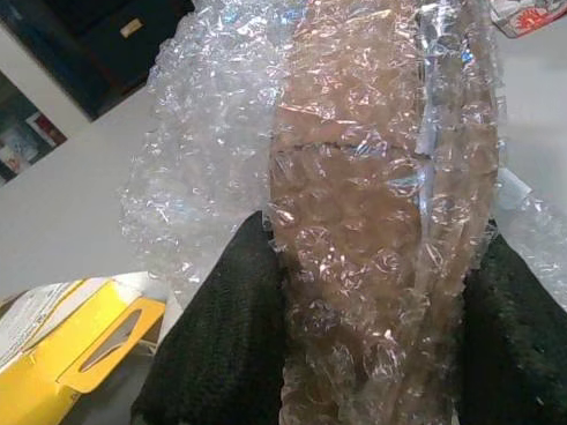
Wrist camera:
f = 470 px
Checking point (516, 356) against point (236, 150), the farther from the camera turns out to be point (236, 150).
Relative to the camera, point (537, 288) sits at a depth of 2.6 inches.
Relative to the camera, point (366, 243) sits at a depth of 2.9 inches.
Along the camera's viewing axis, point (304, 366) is 3.2 inches out.
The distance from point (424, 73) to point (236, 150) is 1.6 inches.
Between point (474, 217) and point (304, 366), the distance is 1.5 inches.
